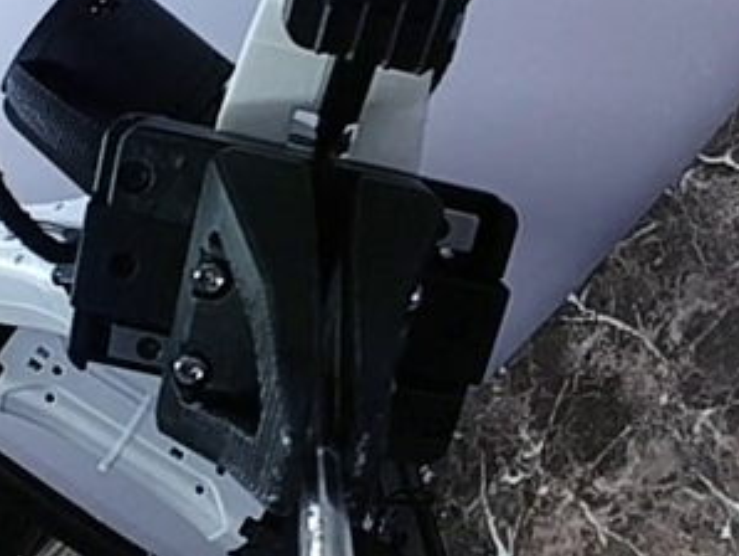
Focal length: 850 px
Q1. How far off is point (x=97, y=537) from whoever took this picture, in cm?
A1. Approx. 77.9 cm

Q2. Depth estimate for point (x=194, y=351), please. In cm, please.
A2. Approx. 18.0 cm

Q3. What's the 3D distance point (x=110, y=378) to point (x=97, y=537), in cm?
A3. Approx. 36.3 cm

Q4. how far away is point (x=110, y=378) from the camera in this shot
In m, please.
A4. Approx. 0.491 m

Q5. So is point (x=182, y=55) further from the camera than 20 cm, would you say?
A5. Yes

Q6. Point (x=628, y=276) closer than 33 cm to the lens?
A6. No

